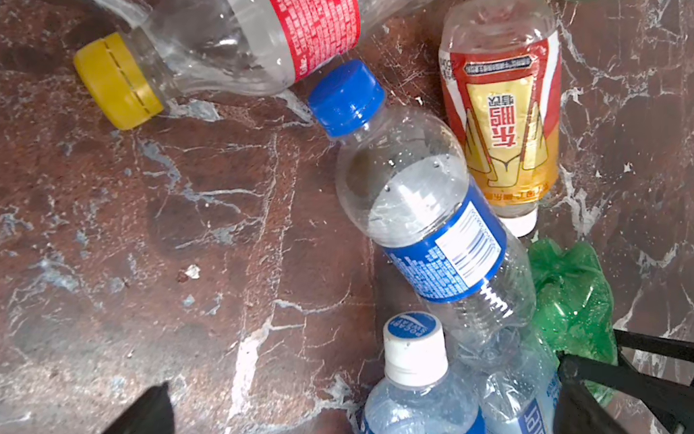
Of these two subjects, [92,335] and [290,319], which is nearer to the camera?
[92,335]

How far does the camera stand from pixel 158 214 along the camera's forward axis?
192 mm

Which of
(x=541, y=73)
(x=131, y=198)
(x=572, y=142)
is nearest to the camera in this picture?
(x=131, y=198)

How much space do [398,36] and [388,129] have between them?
3.10 inches

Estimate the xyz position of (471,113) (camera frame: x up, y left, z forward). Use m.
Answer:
(0.051, -0.065, 0.229)

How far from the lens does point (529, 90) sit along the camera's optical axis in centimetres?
21.1

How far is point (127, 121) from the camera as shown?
0.519ft

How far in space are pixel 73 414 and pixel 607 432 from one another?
0.187 meters

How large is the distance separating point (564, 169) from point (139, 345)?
0.306 m

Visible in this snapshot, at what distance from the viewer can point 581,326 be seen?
0.278 m

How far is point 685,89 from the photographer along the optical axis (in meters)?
0.449

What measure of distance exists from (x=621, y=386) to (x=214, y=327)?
8.47 inches

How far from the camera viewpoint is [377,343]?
0.268m

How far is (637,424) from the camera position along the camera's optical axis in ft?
1.534

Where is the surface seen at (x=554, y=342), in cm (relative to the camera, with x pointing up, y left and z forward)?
(-6.8, -12.4, 27.8)

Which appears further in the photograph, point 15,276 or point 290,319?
point 290,319

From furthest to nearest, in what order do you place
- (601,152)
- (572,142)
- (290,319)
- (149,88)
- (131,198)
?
(601,152) > (572,142) > (290,319) > (131,198) > (149,88)

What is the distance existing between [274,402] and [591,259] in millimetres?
201

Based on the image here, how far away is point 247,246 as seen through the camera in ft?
0.708

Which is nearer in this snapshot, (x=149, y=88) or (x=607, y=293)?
(x=149, y=88)

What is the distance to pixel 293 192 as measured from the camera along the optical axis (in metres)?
0.224

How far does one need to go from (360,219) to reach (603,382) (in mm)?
169

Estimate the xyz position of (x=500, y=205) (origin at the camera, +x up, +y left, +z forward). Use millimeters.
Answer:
(8, -90, 263)
